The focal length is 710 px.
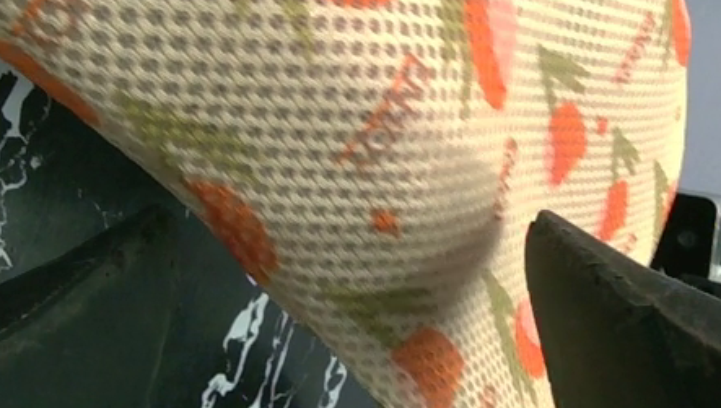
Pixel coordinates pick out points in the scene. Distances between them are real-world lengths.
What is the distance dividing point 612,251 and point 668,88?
0.345 feet

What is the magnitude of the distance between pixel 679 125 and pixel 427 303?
0.131m

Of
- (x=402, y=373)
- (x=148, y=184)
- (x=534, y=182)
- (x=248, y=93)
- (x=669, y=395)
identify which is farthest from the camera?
(x=148, y=184)

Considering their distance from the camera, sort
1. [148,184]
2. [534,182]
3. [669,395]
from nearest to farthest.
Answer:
1. [669,395]
2. [534,182]
3. [148,184]

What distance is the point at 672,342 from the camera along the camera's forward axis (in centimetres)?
8.2

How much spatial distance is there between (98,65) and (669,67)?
0.162 metres

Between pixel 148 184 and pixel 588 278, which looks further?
pixel 148 184

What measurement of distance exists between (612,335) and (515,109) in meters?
0.062

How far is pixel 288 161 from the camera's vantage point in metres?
0.114

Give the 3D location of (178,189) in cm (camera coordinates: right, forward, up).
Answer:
(-2.9, 11.4, 0.3)

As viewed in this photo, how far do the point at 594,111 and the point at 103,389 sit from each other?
131 mm

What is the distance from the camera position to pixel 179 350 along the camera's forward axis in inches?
11.50

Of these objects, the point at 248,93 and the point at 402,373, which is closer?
the point at 248,93

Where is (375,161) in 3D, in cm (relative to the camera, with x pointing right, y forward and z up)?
(0.2, 12.0, 0.7)

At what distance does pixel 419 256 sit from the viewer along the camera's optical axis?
13.3 centimetres

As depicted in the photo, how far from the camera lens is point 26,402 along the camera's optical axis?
8.5 centimetres

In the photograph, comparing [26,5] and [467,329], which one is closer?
[26,5]

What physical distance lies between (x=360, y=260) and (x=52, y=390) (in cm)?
5.5

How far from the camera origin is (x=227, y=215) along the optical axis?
116 millimetres

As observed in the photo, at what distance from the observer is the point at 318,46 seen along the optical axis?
108 millimetres

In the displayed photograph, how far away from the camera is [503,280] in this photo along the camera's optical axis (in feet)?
0.513

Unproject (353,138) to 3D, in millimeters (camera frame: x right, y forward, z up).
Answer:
(-1, 116, 11)

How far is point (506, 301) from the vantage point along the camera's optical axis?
159mm
